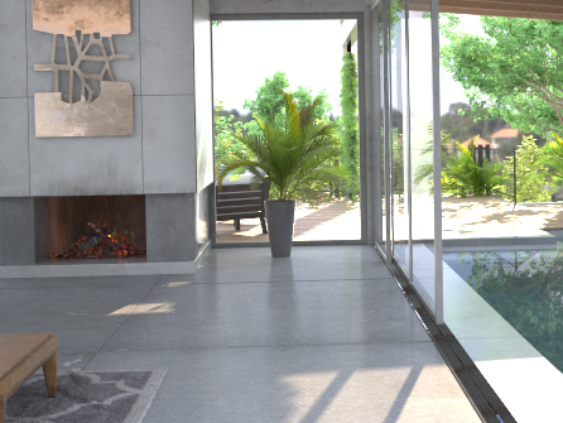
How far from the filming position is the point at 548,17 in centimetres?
1948

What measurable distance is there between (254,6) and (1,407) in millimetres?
8393

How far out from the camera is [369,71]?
12.8 m

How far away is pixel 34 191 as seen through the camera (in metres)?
10.8

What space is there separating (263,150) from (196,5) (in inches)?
68.9

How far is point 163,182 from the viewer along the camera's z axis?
10805mm

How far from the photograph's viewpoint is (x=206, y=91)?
39.6 ft

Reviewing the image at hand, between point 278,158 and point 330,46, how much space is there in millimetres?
1701

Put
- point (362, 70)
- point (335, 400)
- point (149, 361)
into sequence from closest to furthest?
point (335, 400), point (149, 361), point (362, 70)

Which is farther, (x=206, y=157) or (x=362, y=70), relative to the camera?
(x=362, y=70)

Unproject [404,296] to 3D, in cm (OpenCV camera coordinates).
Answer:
(102, 69, 922)

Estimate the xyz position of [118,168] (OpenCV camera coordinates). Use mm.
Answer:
(-1549, -414, 10796)

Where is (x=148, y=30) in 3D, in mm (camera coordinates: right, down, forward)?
(-1263, -1720, 10687)

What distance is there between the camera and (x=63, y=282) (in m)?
10.5

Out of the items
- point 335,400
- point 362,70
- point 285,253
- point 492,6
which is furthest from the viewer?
point 492,6

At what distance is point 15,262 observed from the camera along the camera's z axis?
11013 mm

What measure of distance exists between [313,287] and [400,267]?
113 cm

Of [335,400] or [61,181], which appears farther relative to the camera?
[61,181]

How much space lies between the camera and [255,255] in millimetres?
12152

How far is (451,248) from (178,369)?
22.0 feet

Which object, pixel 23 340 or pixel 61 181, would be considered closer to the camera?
pixel 23 340

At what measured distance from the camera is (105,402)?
5934 millimetres

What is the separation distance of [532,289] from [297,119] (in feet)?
11.1
